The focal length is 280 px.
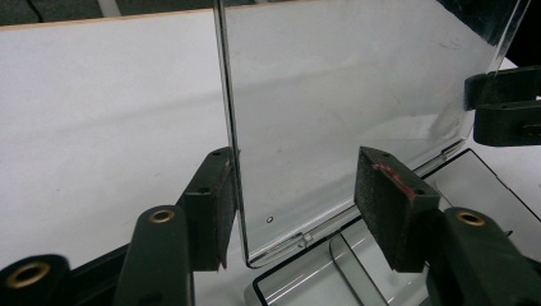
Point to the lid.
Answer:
(345, 96)

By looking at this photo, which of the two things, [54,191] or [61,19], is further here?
[61,19]

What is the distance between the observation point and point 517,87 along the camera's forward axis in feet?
0.57

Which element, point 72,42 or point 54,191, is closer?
point 54,191

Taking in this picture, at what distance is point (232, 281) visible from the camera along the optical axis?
0.515 ft

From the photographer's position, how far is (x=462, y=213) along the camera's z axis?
0.210 feet

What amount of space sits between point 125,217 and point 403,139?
169 millimetres

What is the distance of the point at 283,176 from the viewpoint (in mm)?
104

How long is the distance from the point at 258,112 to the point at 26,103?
18.9 centimetres

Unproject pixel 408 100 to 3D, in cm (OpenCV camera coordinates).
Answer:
(7.3, -2.8, 14.5)

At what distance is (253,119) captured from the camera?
86 mm

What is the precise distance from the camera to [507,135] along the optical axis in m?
0.14

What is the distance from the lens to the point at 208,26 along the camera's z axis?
0.27 meters

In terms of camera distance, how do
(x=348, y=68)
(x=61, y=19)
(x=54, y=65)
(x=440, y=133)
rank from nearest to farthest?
(x=348, y=68), (x=440, y=133), (x=54, y=65), (x=61, y=19)

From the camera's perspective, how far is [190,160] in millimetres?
191

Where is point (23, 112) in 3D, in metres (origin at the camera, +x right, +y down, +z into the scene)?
(-0.163, -0.027, 0.181)

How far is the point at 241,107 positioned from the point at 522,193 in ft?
0.98

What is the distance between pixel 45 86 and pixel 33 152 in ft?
0.18
